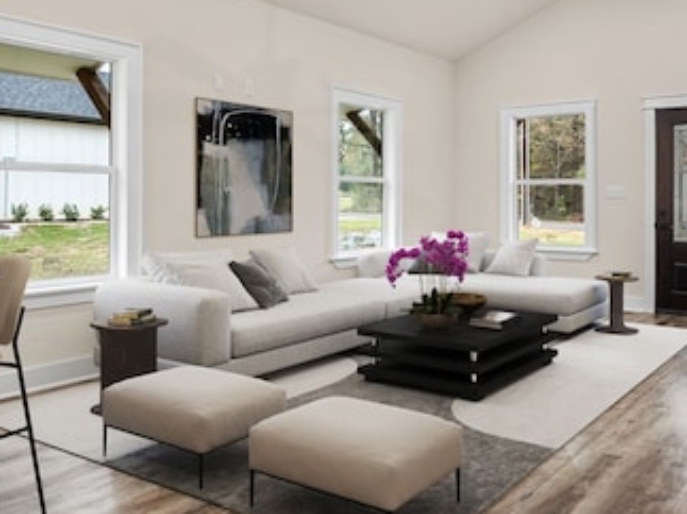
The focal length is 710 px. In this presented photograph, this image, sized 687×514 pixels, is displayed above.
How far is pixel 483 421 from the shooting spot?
150 inches

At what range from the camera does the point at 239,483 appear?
312cm

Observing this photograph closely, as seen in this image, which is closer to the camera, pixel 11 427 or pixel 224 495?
pixel 224 495

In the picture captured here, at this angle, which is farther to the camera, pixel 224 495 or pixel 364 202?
pixel 364 202

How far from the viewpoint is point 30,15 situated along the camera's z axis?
4460 mm

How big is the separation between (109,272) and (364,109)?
3.25 meters

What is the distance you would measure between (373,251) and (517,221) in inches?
78.2

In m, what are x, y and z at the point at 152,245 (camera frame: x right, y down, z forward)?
(-1.36, -0.10, 5.29)

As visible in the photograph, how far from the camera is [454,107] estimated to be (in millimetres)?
8343

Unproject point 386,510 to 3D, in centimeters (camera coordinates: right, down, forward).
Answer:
(15, 86, 248)

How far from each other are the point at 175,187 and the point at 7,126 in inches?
47.8

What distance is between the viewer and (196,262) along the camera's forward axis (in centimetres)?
501

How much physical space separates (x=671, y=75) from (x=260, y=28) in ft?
13.3

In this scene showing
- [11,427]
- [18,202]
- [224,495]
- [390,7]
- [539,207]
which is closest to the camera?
[224,495]

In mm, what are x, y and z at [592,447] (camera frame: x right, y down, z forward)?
(1215, 923, 3410)

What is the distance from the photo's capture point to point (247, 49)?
5.87 meters

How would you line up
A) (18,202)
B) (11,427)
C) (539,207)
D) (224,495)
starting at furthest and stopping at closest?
(539,207), (18,202), (11,427), (224,495)

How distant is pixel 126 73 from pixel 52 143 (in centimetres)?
69

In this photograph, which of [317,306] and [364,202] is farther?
[364,202]

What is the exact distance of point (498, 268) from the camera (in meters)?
6.81

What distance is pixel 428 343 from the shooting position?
4.29 meters

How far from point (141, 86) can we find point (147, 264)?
4.15 feet

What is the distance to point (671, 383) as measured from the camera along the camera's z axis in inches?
176
